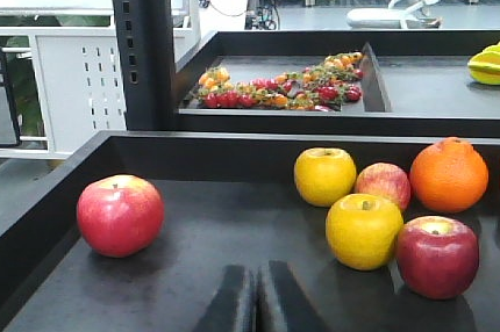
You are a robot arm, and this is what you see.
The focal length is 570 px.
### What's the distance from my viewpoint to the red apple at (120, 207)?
Roughly 62.1 cm

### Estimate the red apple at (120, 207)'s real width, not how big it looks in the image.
Roughly 9.4 cm

